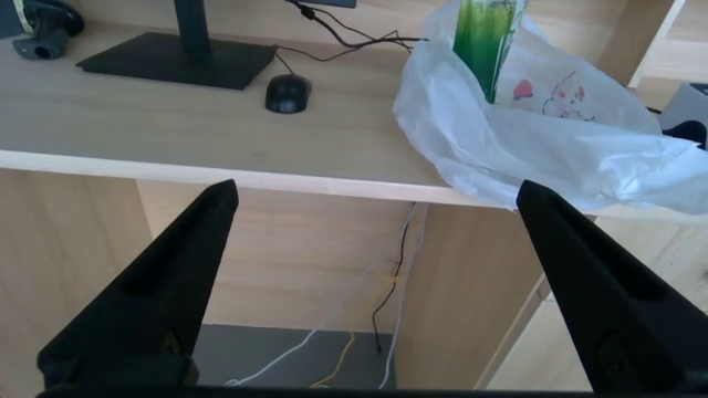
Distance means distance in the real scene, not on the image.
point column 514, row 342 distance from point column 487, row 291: 8.2 centimeters
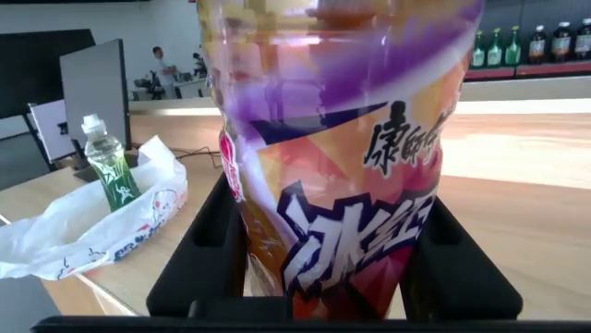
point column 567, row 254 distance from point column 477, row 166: 16.9 centimeters
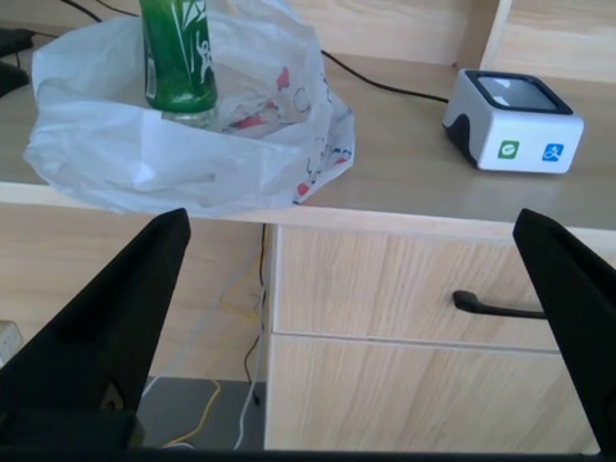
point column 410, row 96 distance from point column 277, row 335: 34.1 centimeters
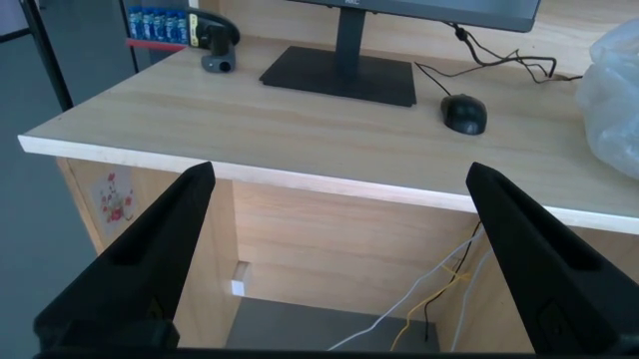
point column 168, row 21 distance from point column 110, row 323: 125.1 centimeters
